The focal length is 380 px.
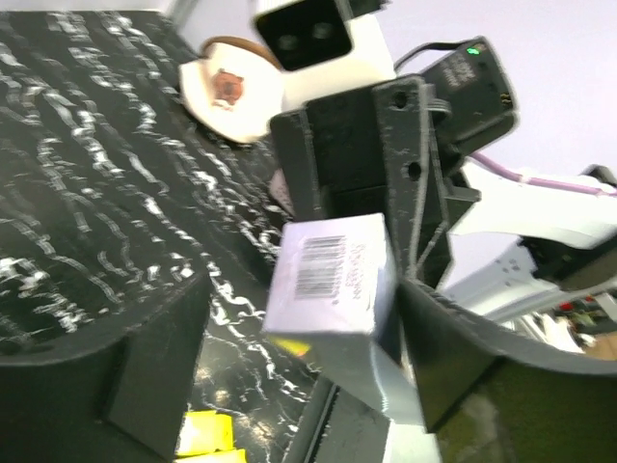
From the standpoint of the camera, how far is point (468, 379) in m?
0.083

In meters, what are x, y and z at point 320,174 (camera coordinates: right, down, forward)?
(0.006, -0.031, 0.194)

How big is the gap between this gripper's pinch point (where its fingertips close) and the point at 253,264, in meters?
0.472

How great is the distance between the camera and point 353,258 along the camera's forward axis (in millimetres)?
121

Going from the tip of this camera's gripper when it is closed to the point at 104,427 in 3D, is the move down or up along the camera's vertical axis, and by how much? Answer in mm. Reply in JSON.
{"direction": "down", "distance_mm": 17}

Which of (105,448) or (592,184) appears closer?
(105,448)

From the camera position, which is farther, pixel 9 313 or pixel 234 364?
pixel 234 364

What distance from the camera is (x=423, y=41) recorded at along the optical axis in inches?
27.99

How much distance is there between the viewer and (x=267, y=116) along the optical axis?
752 mm

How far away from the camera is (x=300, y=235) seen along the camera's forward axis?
0.438ft

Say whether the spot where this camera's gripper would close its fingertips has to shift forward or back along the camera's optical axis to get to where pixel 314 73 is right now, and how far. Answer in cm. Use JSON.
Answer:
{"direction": "forward", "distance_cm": 4.6}

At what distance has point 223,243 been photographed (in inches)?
23.24

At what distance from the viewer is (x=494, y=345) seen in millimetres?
79

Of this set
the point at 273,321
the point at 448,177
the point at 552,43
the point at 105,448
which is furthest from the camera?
the point at 552,43

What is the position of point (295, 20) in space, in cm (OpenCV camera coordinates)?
(-0.7, -9.7, 17.0)

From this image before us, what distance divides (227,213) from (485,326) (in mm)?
571

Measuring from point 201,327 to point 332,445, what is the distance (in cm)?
48.6

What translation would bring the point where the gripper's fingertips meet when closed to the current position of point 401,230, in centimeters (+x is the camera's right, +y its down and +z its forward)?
(4.2, -2.1, 1.6)

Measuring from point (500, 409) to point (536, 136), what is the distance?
2.594 ft

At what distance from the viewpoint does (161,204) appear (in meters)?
0.547

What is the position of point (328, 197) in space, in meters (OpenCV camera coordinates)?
(0.009, -0.019, 0.192)

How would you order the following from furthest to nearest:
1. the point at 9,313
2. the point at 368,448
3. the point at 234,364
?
the point at 368,448 → the point at 234,364 → the point at 9,313

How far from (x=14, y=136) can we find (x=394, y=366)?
20.75 inches

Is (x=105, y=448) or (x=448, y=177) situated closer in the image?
(x=105, y=448)

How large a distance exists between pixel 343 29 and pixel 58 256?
0.402 m

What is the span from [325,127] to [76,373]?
0.159 metres

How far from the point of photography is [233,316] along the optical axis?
0.534 m
